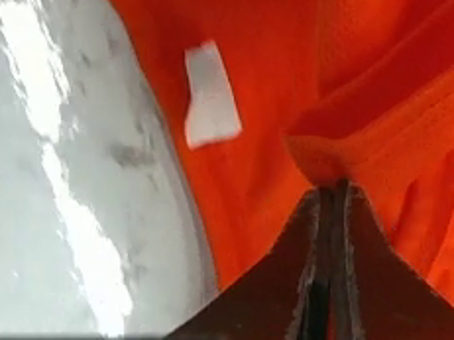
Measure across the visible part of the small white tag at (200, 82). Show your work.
Physical size ≈ 2.5 cm
Opposite edges: (192, 50), (215, 140)
Size in pixels = sqrt((215 - 192)^2 + (140 - 50)^2) = 93 px
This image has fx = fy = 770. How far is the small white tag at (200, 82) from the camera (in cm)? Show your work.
Depth = focal length * physical size / size in pixels = 770 * 2.5 / 93 = 20.7 cm
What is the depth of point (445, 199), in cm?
23.6
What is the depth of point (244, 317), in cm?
8.5
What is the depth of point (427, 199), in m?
0.233
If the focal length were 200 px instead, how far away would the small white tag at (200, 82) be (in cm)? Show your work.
Depth = focal length * physical size / size in pixels = 200 * 2.5 / 93 = 5.4 cm
